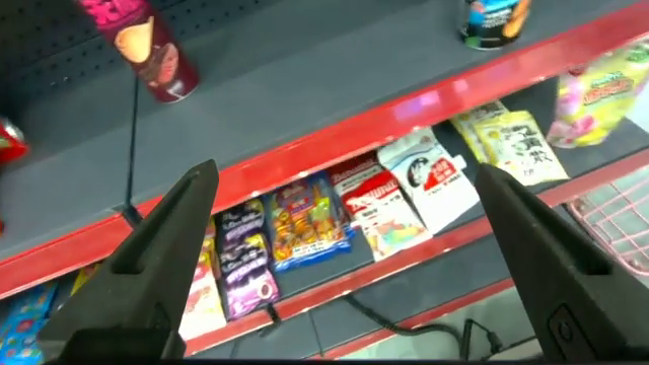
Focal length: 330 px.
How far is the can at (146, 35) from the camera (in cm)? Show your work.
Physical size ≈ 5.9 cm
Endpoints: (123, 55), (162, 22)
Size in the image = √((162 - 123)² + (55 - 22)²) = 51 px
Depth = focal length × physical size / size in the image = 330 × 5.9 / 51 = 38.2 cm
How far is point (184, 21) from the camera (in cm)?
50.6
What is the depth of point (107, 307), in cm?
6.9
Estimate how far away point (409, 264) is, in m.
0.699
